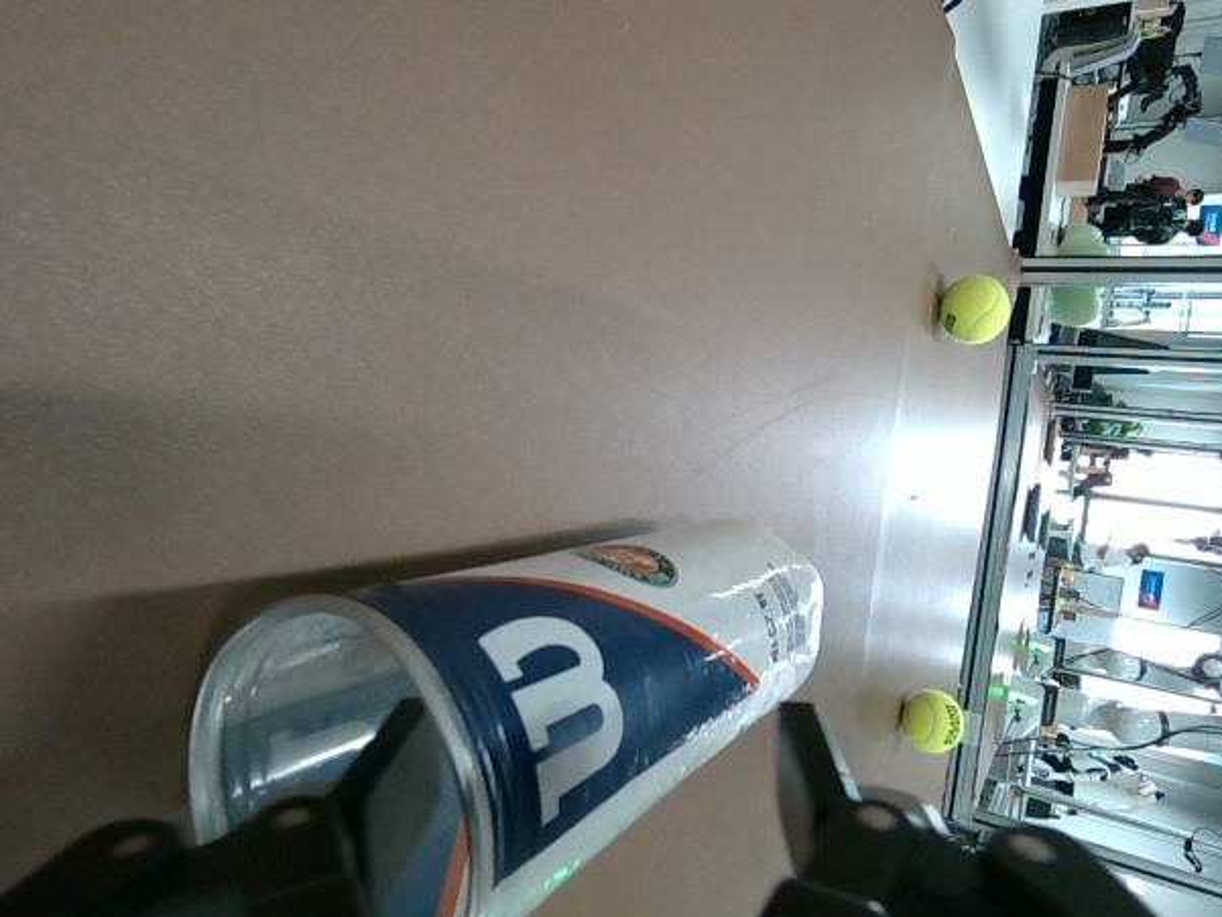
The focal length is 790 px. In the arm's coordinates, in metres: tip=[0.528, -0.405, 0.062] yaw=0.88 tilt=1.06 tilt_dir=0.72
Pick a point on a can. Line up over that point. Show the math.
Can: pixel (580, 678)
Spot straight below the gripper: (607, 762)
Gap right in the image: about 0.002 m
Gap up in the image: about 0.017 m
Image right, in the arm's axes = (cos(yaw), sin(yaw)) = (cos(0.88), sin(0.88)) = (0.637, 0.771)
Image up, in the arm's axes = (-sin(yaw), cos(yaw)) = (-0.771, 0.637)
Move = gap right * image right + gap up * image up = 0.002 * (0.637, 0.771) + 0.017 * (-0.771, 0.637) = (-0.012, 0.012) m
New position = tip + move = (0.528, -0.405) + (-0.012, 0.012) = (0.516, -0.393) m
Distance to move = sqrt((-0.012)^2 + 0.012^2) = 0.017 m
Already lined up (within 0.02 m)? 0.017 < 0.02, so yes
